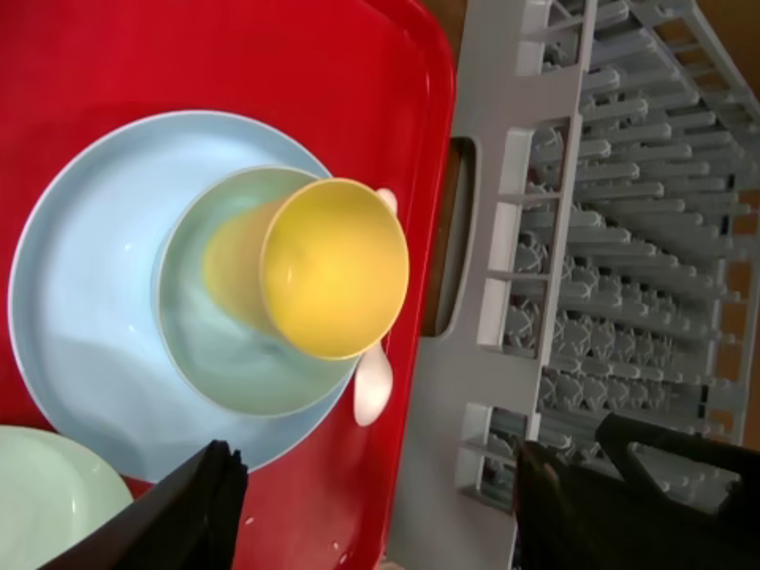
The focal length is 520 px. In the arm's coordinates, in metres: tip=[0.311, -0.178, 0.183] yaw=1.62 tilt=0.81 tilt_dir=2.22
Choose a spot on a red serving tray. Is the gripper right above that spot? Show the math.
Red serving tray: pixel (10, 78)
Spot straight below the gripper: (110, 343)
Error right in the picture ~ -0.037 m
Error up in the picture ~ 0.113 m
Picture right, in the arm's axes = (cos(yaw), sin(yaw)) = (cos(1.62), sin(1.62)) = (-0.049, 0.999)
Picture up, in the arm's axes = (-sin(yaw), cos(yaw)) = (-0.999, -0.049)
Move = error right * picture right + error up * picture up = -0.037 * (-0.049, 0.999) + 0.113 * (-0.999, -0.049) = (-0.111, -0.042) m
New position = tip + move = (0.311, -0.178) + (-0.111, -0.042) = (0.200, -0.220) m
Length of the move = sqrt((-0.111)**2 + (-0.042)**2) = 0.119 m
Lined up (within 0.02 m)? 0.119 >= 0.02, so no
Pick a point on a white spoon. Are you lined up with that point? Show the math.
White spoon: pixel (372, 379)
Spot straight below the gripper: (110, 343)
Error right in the picture ~ 0.157 m
Error up in the picture ~ -0.038 m
Picture right, in the arm's axes = (cos(yaw), sin(yaw)) = (cos(1.62), sin(1.62)) = (-0.049, 0.999)
Picture up, in the arm's axes = (-sin(yaw), cos(yaw)) = (-0.999, -0.049)
Move = error right * picture right + error up * picture up = 0.157 * (-0.049, 0.999) + (-0.038) * (-0.999, -0.049) = (0.030, 0.159) m
New position = tip + move = (0.311, -0.178) + (0.030, 0.159) = (0.341, -0.019) m
Length of the move = sqrt(0.030**2 + 0.159**2) = 0.162 m
Lined up (within 0.02 m)? 0.162 >= 0.02, so no
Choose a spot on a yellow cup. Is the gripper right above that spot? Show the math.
Yellow cup: pixel (306, 262)
Spot straight below the gripper: (110, 343)
Error right in the picture ~ 0.093 m
Error up in the picture ~ 0.039 m
Picture right, in the arm's axes = (cos(yaw), sin(yaw)) = (cos(1.62), sin(1.62)) = (-0.049, 0.999)
Picture up, in the arm's axes = (-sin(yaw), cos(yaw)) = (-0.999, -0.049)
Move = error right * picture right + error up * picture up = 0.093 * (-0.049, 0.999) + 0.039 * (-0.999, -0.049) = (-0.044, 0.091) m
New position = tip + move = (0.311, -0.178) + (-0.044, 0.091) = (0.267, -0.087) m
Length of the move = sqrt((-0.044)**2 + 0.091**2) = 0.101 m
Lined up (within 0.02 m)? 0.101 >= 0.02, so no
